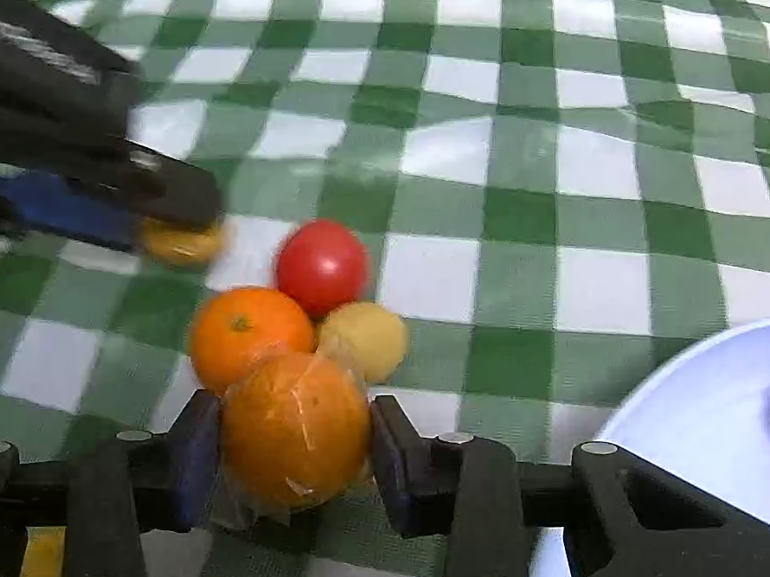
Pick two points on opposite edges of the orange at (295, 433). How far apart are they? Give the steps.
Physical size ≈ 3.3 cm
Edges: (295, 353), (295, 508)
Size in the image = 508 - 353 = 155 px
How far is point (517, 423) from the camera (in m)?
0.18
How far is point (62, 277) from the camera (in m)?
0.23
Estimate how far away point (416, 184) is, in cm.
23.9
